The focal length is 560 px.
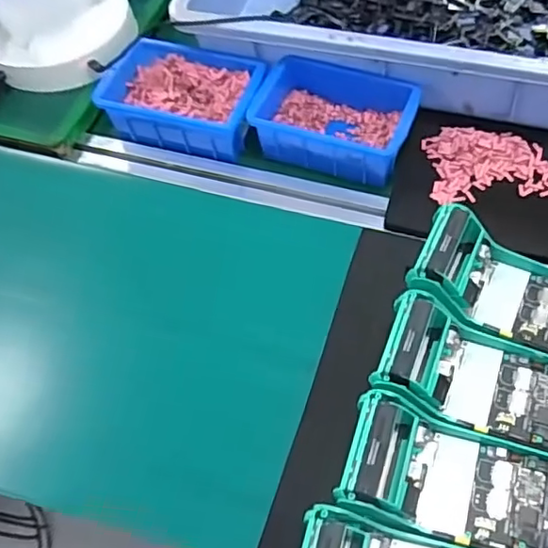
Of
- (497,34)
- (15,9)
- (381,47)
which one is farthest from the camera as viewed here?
(15,9)

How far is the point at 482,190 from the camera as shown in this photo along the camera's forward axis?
1.669 feet

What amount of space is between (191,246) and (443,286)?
0.456 meters

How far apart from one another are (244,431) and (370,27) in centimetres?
55.4

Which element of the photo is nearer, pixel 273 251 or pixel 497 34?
pixel 497 34

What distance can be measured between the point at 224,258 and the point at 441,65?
0.398m

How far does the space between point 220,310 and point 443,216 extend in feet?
1.457

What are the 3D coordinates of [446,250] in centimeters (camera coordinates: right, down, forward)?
(13.0, -1.6, 40.4)

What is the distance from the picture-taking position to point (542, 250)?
45.8 cm

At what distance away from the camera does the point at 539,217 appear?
48.5cm

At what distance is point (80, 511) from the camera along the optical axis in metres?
0.729

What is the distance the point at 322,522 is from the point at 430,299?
168 mm

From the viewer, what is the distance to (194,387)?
2.611 feet

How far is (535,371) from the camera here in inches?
15.64

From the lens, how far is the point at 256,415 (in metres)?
0.826

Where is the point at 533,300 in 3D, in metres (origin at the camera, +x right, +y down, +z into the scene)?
(0.213, 0.023, 0.428)

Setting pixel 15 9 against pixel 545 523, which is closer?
pixel 545 523

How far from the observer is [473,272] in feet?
1.411

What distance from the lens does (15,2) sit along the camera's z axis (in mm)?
676

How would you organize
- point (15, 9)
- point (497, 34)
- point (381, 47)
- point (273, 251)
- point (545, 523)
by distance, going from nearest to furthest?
1. point (545, 523)
2. point (381, 47)
3. point (497, 34)
4. point (15, 9)
5. point (273, 251)

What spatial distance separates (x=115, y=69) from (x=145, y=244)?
0.228m

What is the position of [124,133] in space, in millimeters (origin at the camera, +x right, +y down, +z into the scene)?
(-138, -134, 603)
